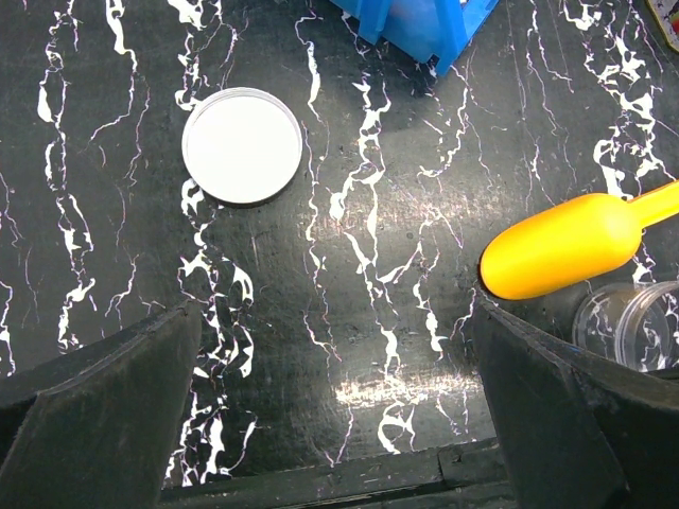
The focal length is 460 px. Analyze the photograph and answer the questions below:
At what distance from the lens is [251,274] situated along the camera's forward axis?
33.3cm

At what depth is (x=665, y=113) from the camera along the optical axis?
14.48 inches

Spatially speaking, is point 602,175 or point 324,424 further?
point 602,175

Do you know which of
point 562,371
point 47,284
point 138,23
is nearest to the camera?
point 562,371

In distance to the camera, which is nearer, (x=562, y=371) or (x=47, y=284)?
(x=562, y=371)

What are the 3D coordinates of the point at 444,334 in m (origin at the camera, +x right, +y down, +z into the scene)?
(0.078, 0.059, 0.339)

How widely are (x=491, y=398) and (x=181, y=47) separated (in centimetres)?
33.2

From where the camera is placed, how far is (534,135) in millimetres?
358

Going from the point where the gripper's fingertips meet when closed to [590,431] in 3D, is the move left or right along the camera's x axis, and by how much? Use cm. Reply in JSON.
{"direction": "right", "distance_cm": 4.6}

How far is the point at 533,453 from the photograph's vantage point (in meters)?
0.103

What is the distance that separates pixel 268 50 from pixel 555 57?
8.96 inches

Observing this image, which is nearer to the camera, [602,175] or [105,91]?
[105,91]

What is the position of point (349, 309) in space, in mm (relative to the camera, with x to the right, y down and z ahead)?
(8, 40, 336)

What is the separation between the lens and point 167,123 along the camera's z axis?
1.110 feet

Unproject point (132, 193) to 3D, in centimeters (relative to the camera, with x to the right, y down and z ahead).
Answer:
(-15.0, -4.4, 33.2)

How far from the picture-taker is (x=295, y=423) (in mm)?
326

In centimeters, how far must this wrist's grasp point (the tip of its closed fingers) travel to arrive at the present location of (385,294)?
19.3

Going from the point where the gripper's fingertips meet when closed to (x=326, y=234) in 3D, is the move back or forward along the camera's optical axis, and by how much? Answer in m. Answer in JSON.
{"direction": "forward", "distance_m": 0.190}

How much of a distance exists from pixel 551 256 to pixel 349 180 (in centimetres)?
15.4

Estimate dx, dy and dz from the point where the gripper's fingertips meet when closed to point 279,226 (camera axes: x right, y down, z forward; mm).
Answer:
(-42, -40, 188)

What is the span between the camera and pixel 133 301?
32.5 centimetres

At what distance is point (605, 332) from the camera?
34.8cm

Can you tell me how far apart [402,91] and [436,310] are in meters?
0.169

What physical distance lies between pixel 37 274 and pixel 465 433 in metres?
0.327

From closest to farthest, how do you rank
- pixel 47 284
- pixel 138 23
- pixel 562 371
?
pixel 562 371, pixel 47 284, pixel 138 23

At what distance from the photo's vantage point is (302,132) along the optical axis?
13.59 inches

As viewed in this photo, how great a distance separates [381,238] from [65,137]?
24.2 centimetres
